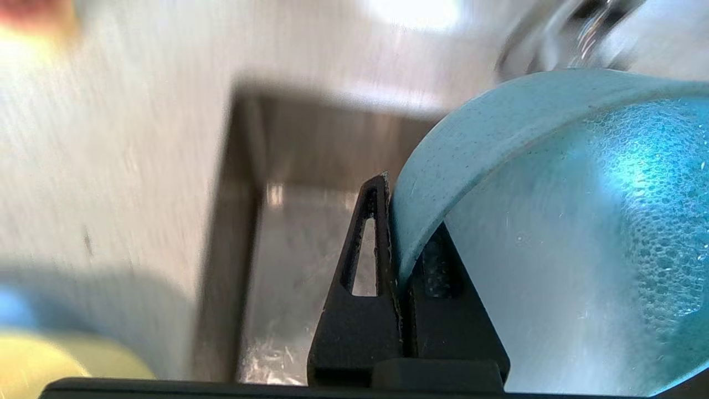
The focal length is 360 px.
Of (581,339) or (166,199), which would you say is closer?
(581,339)

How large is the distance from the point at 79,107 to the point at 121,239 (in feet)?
0.30

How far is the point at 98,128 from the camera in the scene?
23.2 cm

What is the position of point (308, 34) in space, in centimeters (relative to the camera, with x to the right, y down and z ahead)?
(-3.7, -13.7, 29.1)

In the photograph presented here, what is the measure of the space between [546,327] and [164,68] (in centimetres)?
28.4

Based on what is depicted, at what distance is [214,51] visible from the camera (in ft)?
0.88

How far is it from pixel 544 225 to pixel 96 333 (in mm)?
238

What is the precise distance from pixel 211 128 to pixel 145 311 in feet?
0.41

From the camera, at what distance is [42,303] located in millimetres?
196

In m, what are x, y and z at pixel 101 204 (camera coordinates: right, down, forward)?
(-0.154, 0.001, 0.219)

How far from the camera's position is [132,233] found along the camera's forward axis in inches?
8.59

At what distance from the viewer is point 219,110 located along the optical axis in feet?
0.83

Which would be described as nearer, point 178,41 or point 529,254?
point 529,254

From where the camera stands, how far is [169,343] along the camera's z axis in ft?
0.66

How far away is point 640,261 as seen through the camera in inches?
6.22

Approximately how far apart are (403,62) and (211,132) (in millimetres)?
169

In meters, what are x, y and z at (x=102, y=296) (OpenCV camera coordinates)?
(-0.143, 0.053, 0.204)

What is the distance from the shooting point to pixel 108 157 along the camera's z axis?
22.8 cm

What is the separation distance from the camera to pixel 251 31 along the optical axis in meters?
0.28

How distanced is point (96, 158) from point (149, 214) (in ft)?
0.16

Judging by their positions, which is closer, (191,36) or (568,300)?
(568,300)
